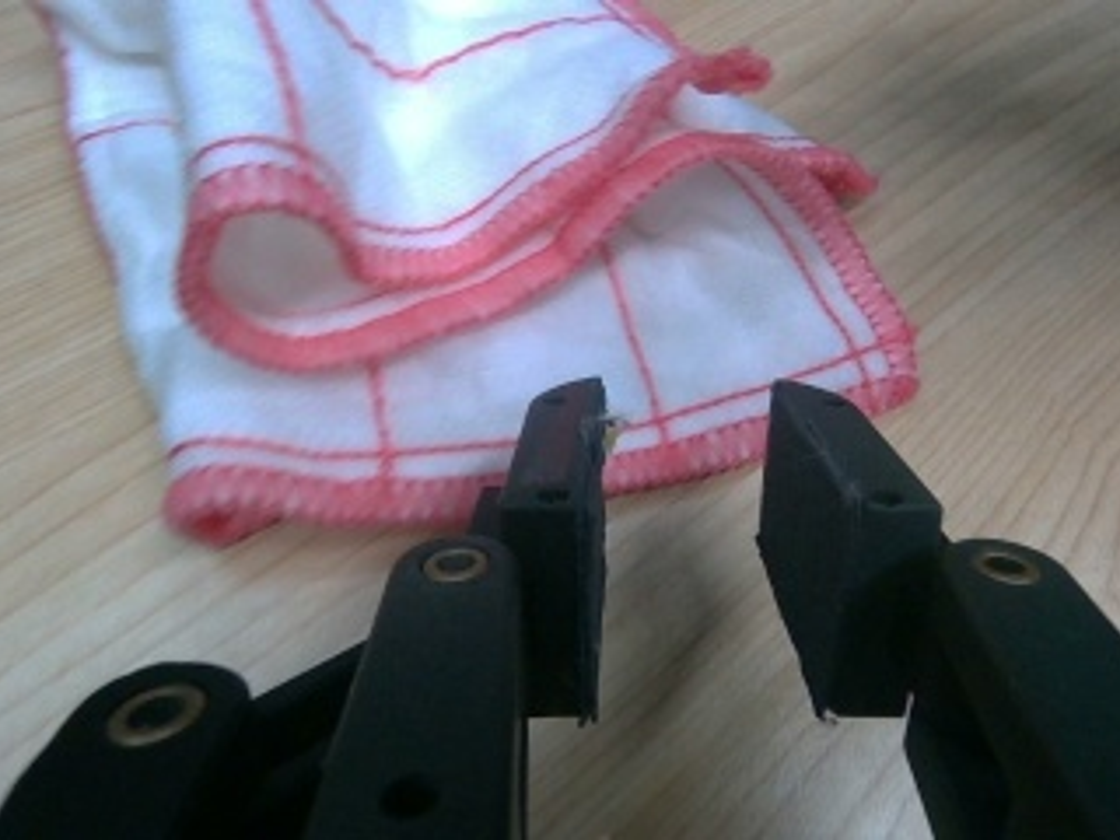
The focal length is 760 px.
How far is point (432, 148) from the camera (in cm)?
13.1
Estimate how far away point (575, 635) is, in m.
0.074
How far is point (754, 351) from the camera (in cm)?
13.5
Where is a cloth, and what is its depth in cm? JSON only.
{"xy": [453, 201], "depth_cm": 12.6}
